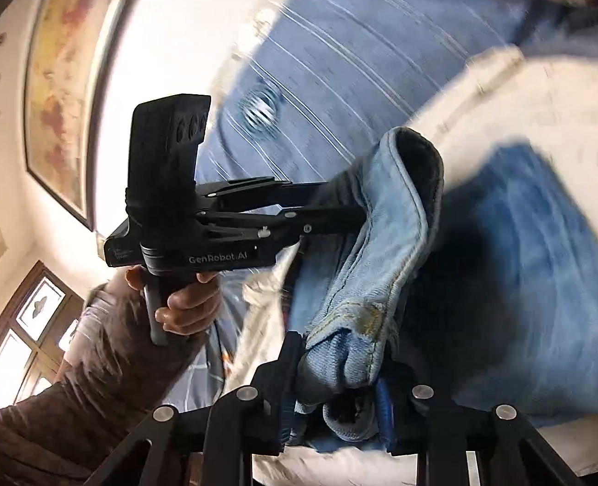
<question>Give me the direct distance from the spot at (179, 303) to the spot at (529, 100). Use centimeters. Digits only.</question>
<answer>35.5</answer>
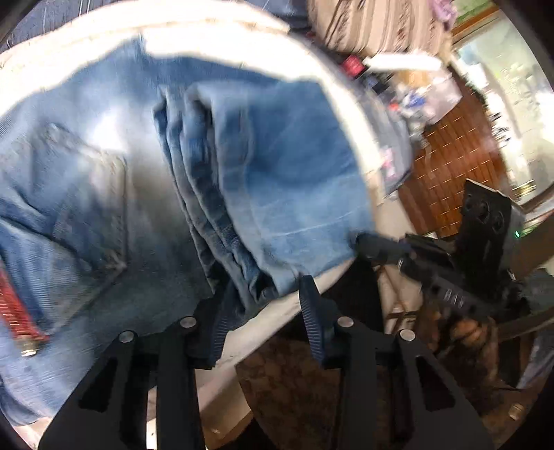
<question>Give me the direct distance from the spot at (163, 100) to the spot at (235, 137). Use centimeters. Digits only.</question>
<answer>6.0</answer>
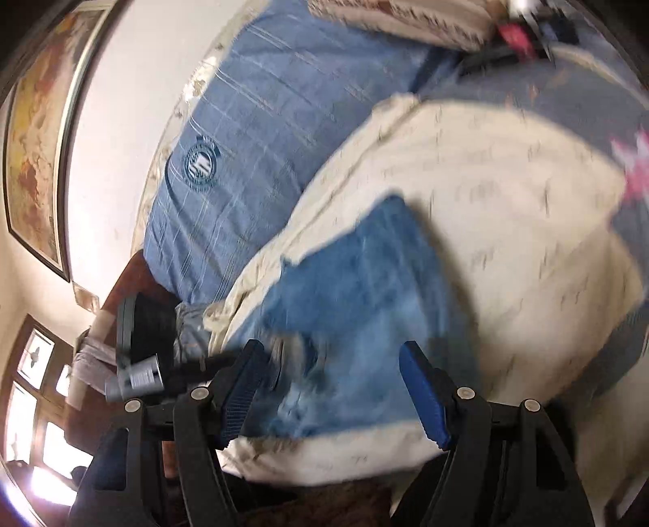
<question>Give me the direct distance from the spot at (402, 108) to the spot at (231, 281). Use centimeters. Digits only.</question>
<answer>63.9</answer>
